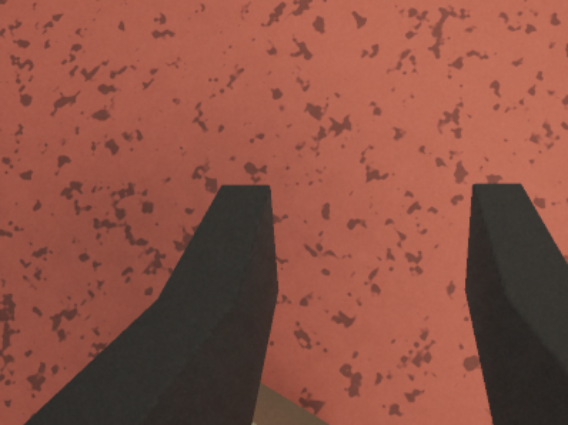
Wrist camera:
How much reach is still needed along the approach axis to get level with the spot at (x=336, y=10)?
111 mm
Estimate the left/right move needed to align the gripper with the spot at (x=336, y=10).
11 mm left
